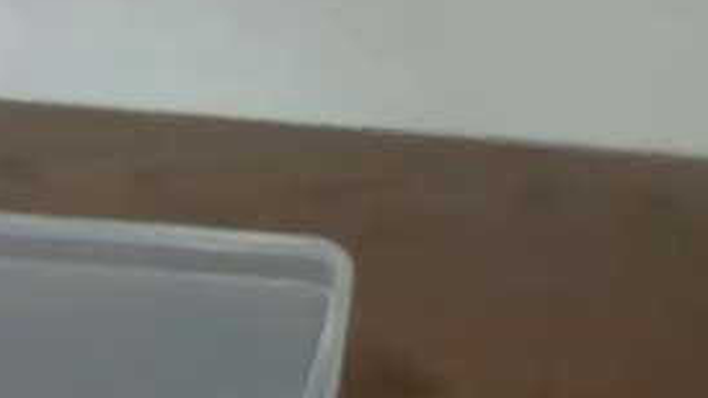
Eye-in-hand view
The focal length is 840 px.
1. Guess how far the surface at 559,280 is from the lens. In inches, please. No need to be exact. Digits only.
17
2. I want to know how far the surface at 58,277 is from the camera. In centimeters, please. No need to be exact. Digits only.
31
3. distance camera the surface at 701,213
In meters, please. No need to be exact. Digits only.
0.51
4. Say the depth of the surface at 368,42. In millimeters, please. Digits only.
578
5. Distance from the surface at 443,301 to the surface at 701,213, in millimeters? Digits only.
195
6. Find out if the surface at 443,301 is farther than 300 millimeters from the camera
Yes
